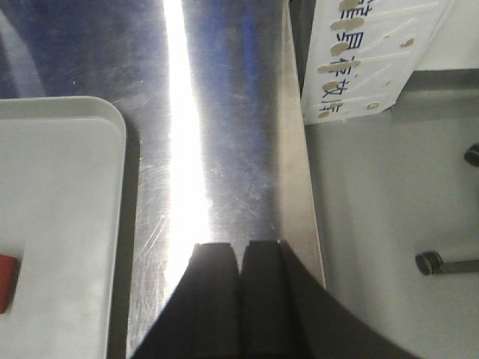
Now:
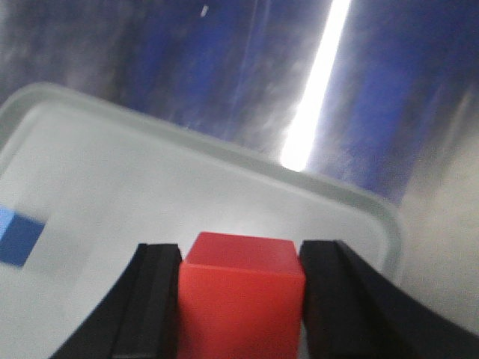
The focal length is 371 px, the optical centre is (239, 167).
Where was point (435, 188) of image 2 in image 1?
[147, 78]
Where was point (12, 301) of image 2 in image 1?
out of view
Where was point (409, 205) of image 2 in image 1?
[127, 100]
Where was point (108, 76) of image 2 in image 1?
out of view
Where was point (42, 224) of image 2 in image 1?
out of view
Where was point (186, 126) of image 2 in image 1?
out of view
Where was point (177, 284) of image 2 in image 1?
on the gripper
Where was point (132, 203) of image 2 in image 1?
out of view
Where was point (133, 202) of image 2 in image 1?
out of view
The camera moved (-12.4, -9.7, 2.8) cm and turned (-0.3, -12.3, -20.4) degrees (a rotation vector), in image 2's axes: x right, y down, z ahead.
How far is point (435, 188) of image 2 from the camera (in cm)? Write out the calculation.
Match in image 1: (147, 78)
Lens distortion: small
With the camera's turn undone = (147, 78) rotated by (0.3, 12.3, 20.4) degrees = (263, 66)
Parallax in x = 263 - 435 = -172 px
Pixels from centre = 263 - 239 = 24 px
Depth = (focal length * move right - pixels from centre * move ahead) / parallax = (371 * (-12.4) - 24 * 2.8) / (-172) = (-4600.4 - 67.2) / (-172) = -4667.6 / (-172) = 27.1 cm
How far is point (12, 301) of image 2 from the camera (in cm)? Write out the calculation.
Match in image 1: out of view, so can't triangulate
Depth by eye ~ 28.6 cm
